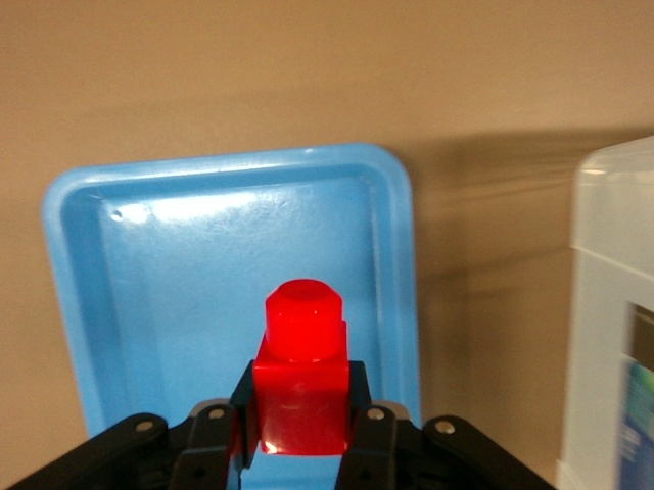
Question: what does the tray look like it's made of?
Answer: it looks like it's made of shiny, smooth plastic.

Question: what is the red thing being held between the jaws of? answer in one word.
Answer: gripper

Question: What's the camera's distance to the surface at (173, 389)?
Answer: 33.6 cm

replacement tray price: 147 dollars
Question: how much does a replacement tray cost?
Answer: a replacement tray costs 147 dollars.

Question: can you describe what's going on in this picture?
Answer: a black gripper is holding a shiny red block with a rounded knob on its end, over a blue tray. the tray sits on a plain tan surface, and part of a whitish, see-through container shows at the right edge.

